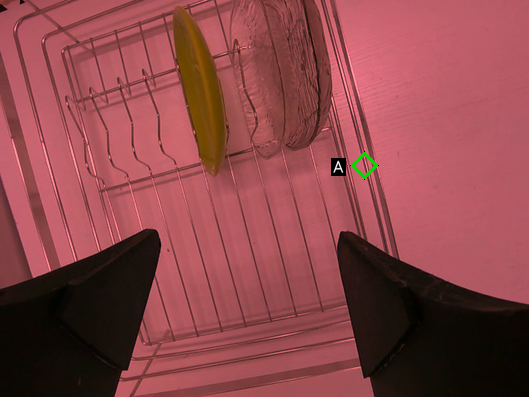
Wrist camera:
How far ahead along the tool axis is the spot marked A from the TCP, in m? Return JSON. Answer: {"answer_m": 0.182}
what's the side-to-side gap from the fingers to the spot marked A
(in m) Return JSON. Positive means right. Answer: {"right_m": 0.123}
